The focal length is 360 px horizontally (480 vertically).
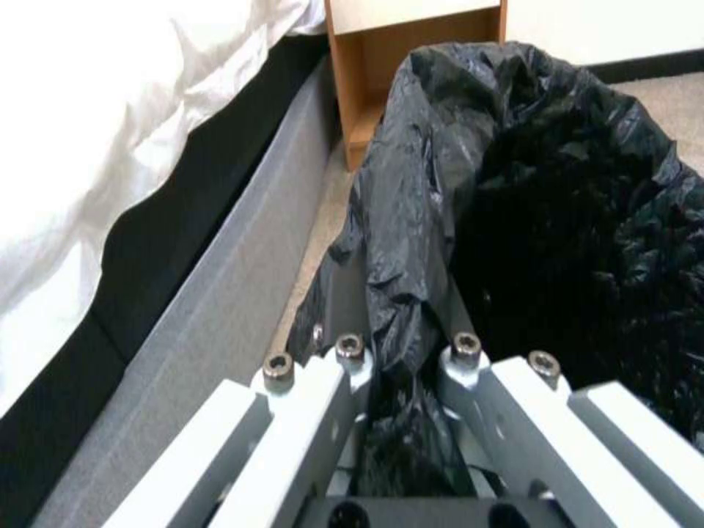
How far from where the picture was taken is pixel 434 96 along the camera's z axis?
5.44 inches

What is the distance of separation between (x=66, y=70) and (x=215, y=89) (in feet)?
0.72

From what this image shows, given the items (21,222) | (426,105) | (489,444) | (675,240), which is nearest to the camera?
(489,444)

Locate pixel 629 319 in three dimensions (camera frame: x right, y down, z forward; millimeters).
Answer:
(151, 23, 193)

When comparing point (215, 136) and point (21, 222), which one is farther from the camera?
point (215, 136)

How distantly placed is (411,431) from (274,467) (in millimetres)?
39

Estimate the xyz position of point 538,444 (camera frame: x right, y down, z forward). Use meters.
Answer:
(0.036, 0.027, 0.069)

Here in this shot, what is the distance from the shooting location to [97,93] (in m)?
0.29

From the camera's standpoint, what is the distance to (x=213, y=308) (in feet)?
1.69

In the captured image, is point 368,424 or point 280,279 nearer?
point 368,424

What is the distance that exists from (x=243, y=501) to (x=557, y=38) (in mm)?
1269

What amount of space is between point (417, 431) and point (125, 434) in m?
0.41

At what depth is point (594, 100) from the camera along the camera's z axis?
16.3 centimetres

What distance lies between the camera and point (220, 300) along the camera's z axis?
1.731ft

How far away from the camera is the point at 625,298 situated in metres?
0.19

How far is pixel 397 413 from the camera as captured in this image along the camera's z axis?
0.09m

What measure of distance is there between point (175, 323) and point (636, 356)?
1.546 feet

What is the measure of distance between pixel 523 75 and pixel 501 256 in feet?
0.26

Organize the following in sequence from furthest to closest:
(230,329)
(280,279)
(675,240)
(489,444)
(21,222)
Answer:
(280,279)
(230,329)
(21,222)
(675,240)
(489,444)

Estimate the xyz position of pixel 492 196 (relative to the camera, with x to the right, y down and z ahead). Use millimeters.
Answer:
(72, -25, 184)

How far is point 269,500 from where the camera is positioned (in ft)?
0.20

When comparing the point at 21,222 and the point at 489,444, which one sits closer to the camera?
the point at 489,444

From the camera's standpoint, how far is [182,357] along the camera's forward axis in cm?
45.7
